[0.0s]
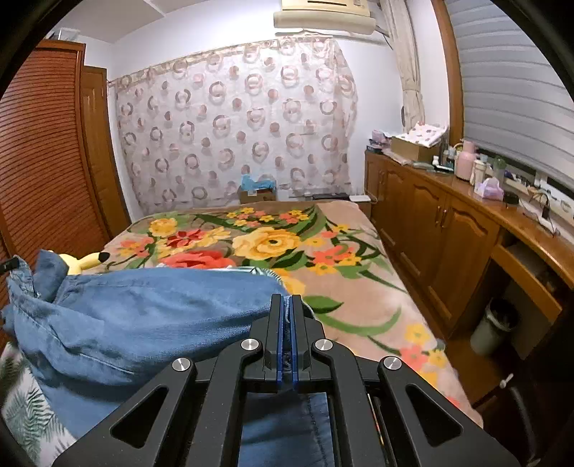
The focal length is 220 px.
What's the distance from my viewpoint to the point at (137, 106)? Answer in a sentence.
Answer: In camera coordinates, the point at (137, 106) has a depth of 1.42 m.
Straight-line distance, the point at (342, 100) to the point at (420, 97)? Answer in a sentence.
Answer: The distance of the point at (342, 100) from the point at (420, 97) is about 0.70 m.
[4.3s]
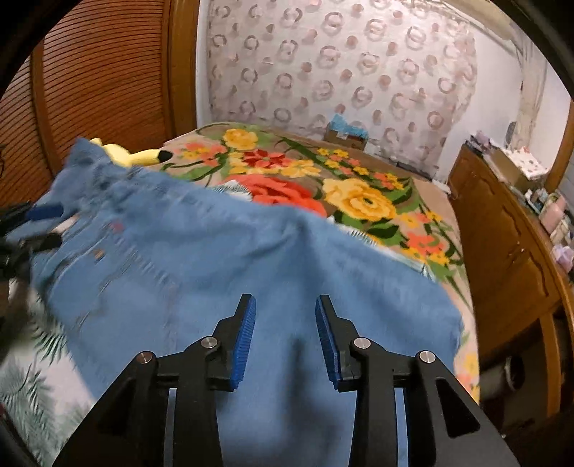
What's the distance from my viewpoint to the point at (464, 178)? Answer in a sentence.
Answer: The estimated depth of the point at (464, 178) from the camera is 1.28 m.
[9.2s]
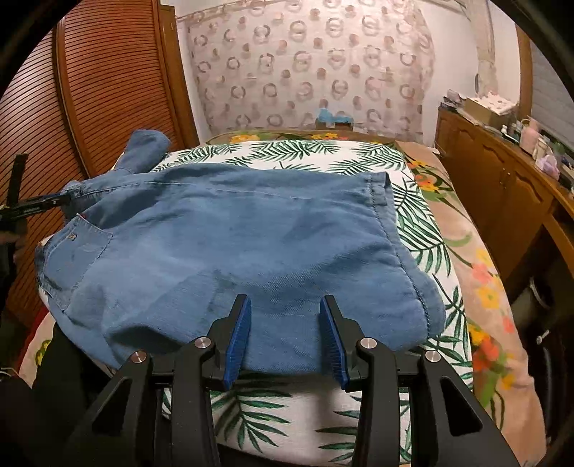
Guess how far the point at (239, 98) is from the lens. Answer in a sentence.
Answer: The range from the camera to the point at (239, 98) is 1.76 m.
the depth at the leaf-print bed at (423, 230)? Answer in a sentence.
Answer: The scene depth at the leaf-print bed at (423, 230) is 0.24 m.
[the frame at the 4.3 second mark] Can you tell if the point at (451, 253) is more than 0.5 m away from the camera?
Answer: Yes.
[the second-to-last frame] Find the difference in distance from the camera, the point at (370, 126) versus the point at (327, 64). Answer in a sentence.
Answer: The range offset of the point at (370, 126) beyond the point at (327, 64) is 0.25 m.
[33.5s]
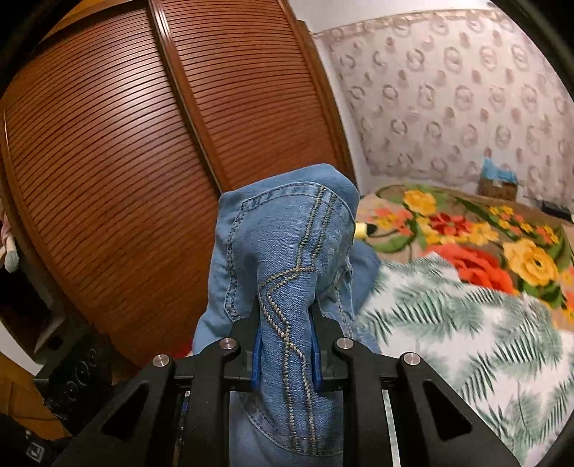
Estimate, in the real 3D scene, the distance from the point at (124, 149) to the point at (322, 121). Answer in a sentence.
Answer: Taking depth into account, the point at (124, 149) and the point at (322, 121) are 0.77 m apart.
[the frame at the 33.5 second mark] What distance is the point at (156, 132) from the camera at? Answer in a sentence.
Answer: The range from the camera to the point at (156, 132) is 0.46 m.
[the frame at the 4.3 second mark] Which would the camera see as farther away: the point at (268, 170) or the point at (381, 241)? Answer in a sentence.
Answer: Of the point at (268, 170) and the point at (381, 241), the more distant from the viewpoint is the point at (268, 170).
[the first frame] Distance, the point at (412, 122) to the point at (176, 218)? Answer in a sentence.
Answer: Between the point at (412, 122) and the point at (176, 218), the distance is 1.92 m.
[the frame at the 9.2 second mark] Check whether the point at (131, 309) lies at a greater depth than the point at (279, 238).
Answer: No.
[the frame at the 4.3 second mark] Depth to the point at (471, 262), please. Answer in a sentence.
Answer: Measured from the camera, the point at (471, 262) is 1.07 m away.
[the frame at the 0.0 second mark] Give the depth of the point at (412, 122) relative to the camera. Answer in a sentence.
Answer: The estimated depth of the point at (412, 122) from the camera is 1.40 m.
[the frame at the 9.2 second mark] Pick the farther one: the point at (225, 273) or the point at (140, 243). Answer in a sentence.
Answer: Of the point at (225, 273) and the point at (140, 243), the more distant from the viewpoint is the point at (140, 243).
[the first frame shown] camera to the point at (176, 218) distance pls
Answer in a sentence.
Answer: The distance between the lens and the point at (176, 218) is 1.26 m.
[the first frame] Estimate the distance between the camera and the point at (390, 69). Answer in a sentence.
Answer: The range from the camera to the point at (390, 69) is 1.42 m.
